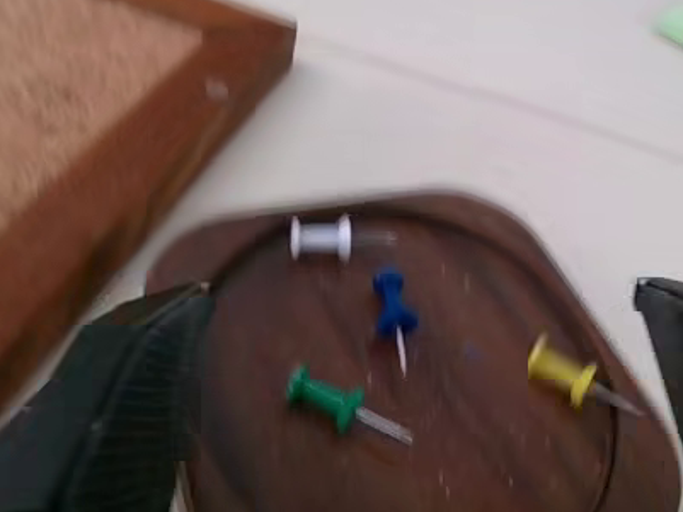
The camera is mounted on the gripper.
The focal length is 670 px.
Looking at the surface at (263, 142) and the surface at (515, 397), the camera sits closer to the surface at (515, 397).
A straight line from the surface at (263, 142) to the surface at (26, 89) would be 0.060 m long.
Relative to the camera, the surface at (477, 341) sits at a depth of 0.147 m.
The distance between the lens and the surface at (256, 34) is 0.196 m.
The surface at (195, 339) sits 0.098 m from the camera.
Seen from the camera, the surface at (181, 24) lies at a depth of 0.196 m.
